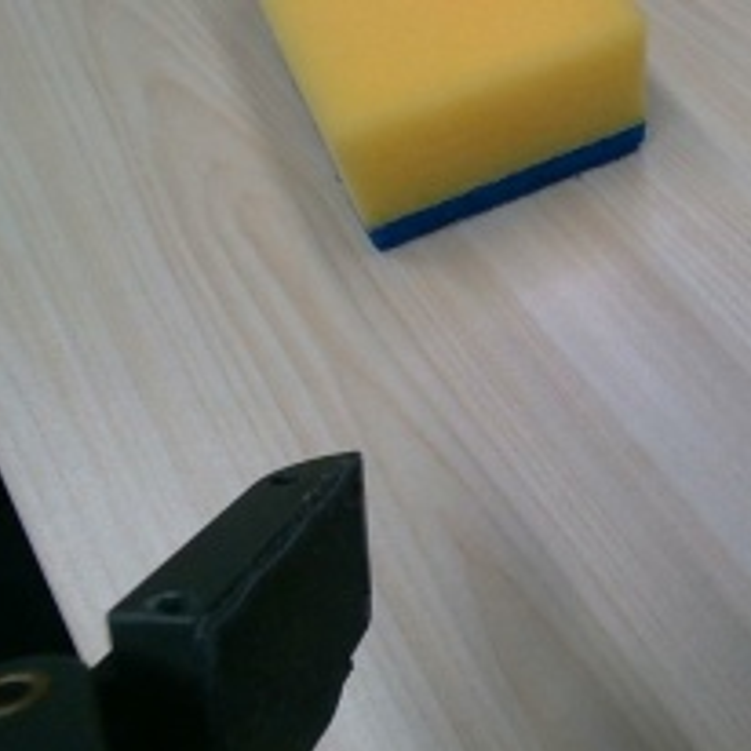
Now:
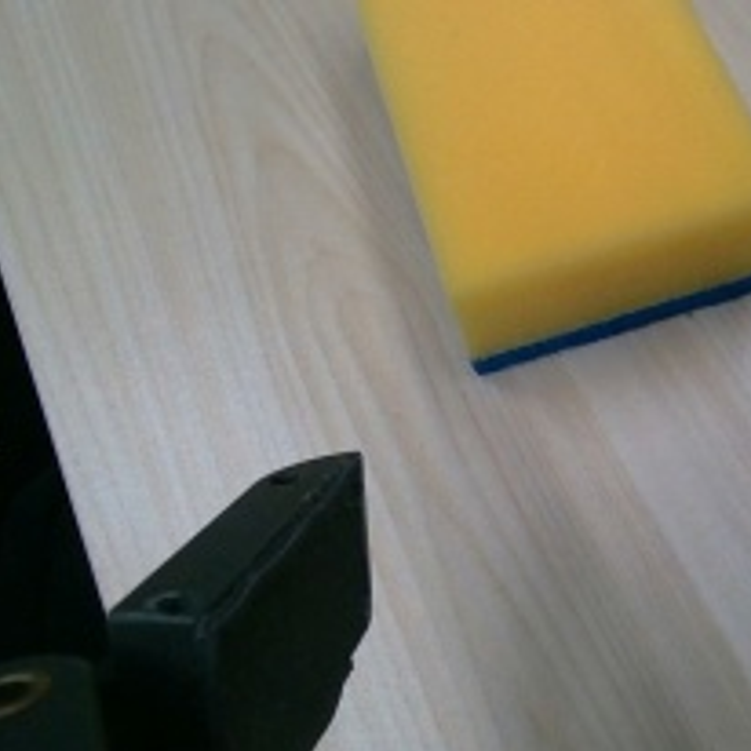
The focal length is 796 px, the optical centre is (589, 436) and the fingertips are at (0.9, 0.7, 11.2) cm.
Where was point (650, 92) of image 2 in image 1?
out of view
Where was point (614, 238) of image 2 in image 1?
[487, 78]
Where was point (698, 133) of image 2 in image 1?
out of view
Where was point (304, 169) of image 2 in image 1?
[193, 99]
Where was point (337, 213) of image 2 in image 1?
[229, 132]
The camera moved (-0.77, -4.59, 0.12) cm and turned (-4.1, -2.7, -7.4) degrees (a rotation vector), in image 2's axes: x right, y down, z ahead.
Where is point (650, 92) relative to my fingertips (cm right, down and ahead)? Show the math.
In image 1: out of view, so can't triangulate
Estimated depth ≈ 16.1 cm
Right of the camera = (x - centre x) * depth / focal length = (650 - 589) * 16.1 / 796 = 1.2 cm
Down from the camera = (y - centre y) * depth / focal length = (92 - 436) * 16.1 / 796 = -7.0 cm
From the fingertips = (right, down, depth) - fingertips = (1.2, -7.0, 16.1) - (0.9, 0.7, 11.2) = (0.3, -7.7, 4.9) cm
Would the fingertips close on that exact spot? no
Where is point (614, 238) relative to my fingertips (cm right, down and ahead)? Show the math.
In image 1: (487, 78)
Lens distortion: small
With the camera's turn undone = (487, 78) rotated by (4.1, 2.7, 7.4) degrees = (574, 0)
Parallax in y = 0 - 238 = -238 px
Pixels from centre = 0 - 436 = -436 px
Depth = (focal length * move down - pixels from centre * move ahead) / parallax = (796 * (-4.59) - (-436) * 0.12) / (-238) = (-3653.64 - (-52.32)) / (-238) = -3601.32 / (-238) = 15.1 cm
Right of the camera = (x - centre x) * depth / focal length = (614 - 589) * 15.1 / 796 = 0.5 cm
Down from the camera = (y - centre y) * depth / focal length = (238 - 436) * 15.1 / 796 = -3.8 cm
From the fingertips = (right, down, depth) - fingertips = (0.5, -3.8, 15.1) - (0.9, 0.7, 11.2) = (-0.4, -4.5, 3.9) cm
Would the fingertips close on that exact spot? no
